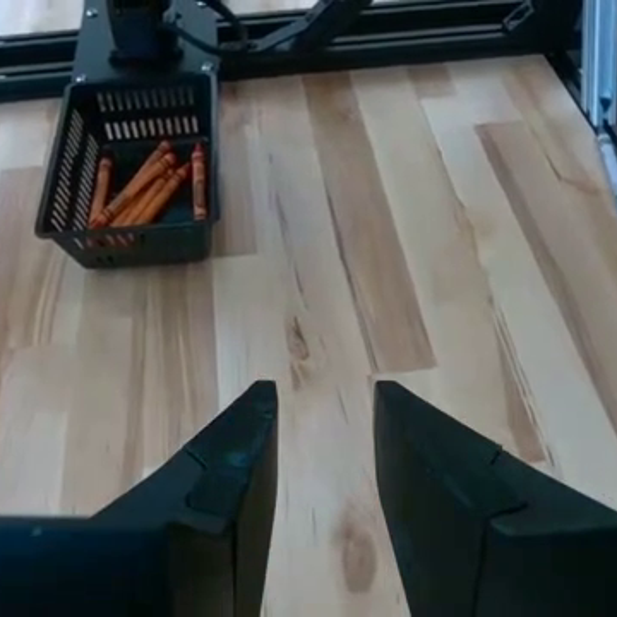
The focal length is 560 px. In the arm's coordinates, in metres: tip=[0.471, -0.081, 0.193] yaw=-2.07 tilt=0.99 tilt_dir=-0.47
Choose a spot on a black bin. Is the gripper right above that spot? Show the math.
Black bin: at (134, 242)
Where the gripper would land: (322, 597)
Error right in the image: about -0.110 m
Error up in the image: about 0.197 m
Image right, in the arm's axes = (cos(yaw), sin(yaw)) = (cos(-2.07), sin(-2.07)) = (-0.479, -0.878)
Image up, in the arm's axes = (-sin(yaw), cos(yaw)) = (0.878, -0.479)
Move = error right * image right + error up * image up = -0.110 * (-0.479, -0.878) + 0.197 * (0.878, -0.479) = (0.226, 0.002) m
Goal = tip + move = (0.471, -0.081) + (0.226, 0.002) = (0.697, -0.079) m
Distance to move = sqrt(0.226^2 + 0.002^2) = 0.226 m
Lined up (within 0.02 m)? 0.226 >= 0.02, so no
